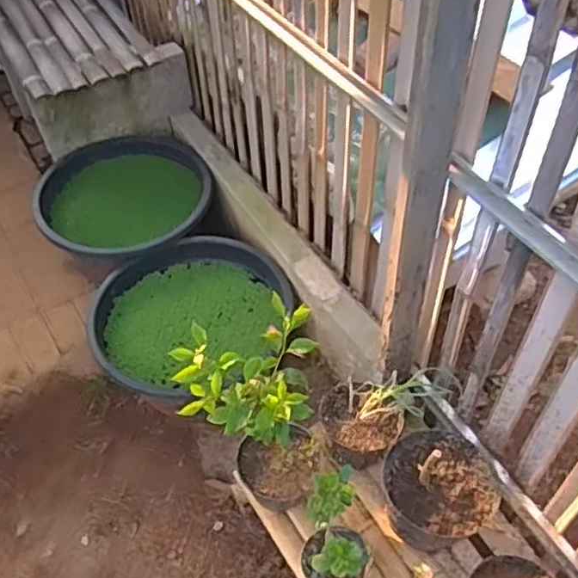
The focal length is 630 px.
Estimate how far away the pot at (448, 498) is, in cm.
127.6
